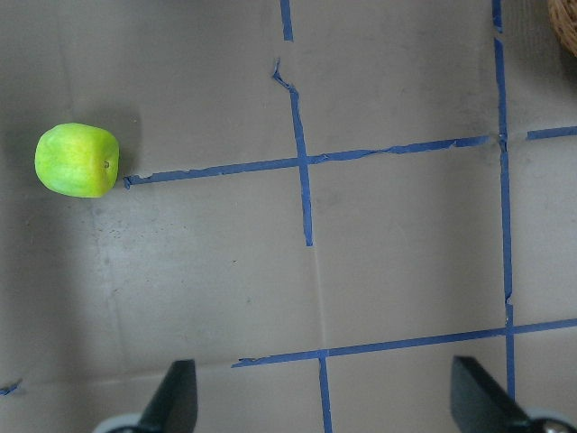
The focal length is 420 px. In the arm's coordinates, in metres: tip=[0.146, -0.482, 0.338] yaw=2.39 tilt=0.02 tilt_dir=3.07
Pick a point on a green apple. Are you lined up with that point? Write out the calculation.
Green apple: at (77, 155)
Spot straight below the gripper: (296, 242)
Error right in the image ≈ -0.217 m
Error up in the image ≈ 0.103 m
Image right, in the arm's axes = (cos(yaw), sin(yaw)) = (cos(2.39), sin(2.39)) = (-0.731, 0.683)
Image up, in the arm's axes = (-sin(yaw), cos(yaw)) = (-0.683, -0.731)
Move = error right × image right + error up × image up = -0.217 × (-0.731, 0.683) + 0.103 × (-0.683, -0.731) = (0.088, -0.224) m
Goal = tip + move = (0.146, -0.482) + (0.088, -0.224) = (0.234, -0.706) m
Length of the move = √(0.088² + (-0.224)²) = 0.241 m
Lined up (within 0.02 m)? 0.241 ≥ 0.02, so no
